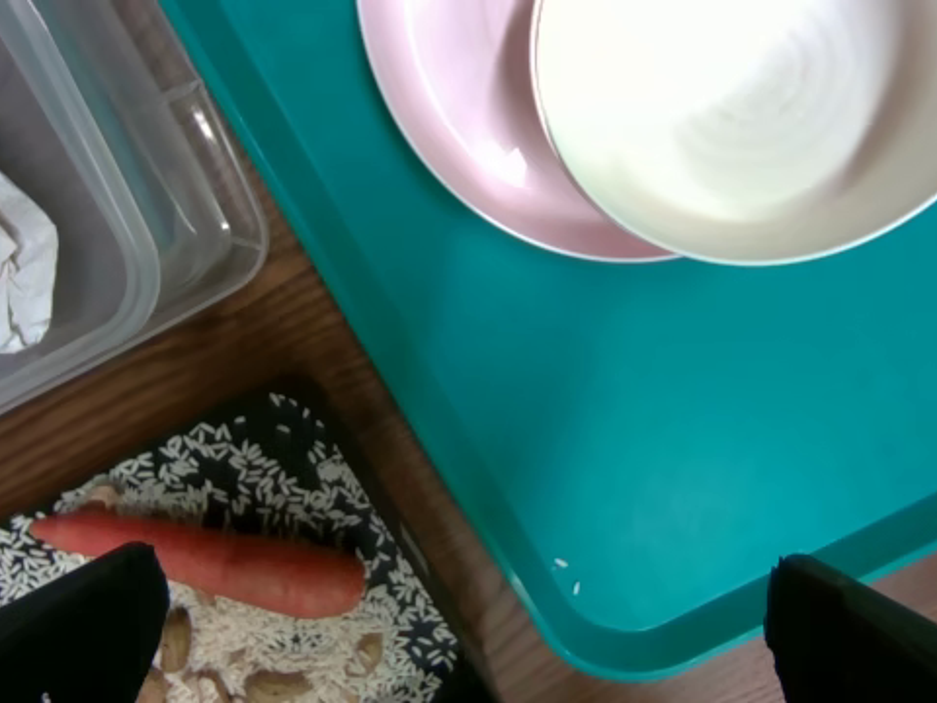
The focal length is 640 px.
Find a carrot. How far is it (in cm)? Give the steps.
Pixel: (303, 582)
Endpoints: (32, 527), (361, 592)
Size in the image = √((361 − 32)² + (592 − 527)²) = 335 px
Real size ≈ 13.1 cm
Depth = focal length × real size / size in the image = 640 × 13.1 / 335 = 25.0 cm
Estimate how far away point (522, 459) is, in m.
0.27
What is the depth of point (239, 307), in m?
0.25
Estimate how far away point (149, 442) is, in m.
0.26
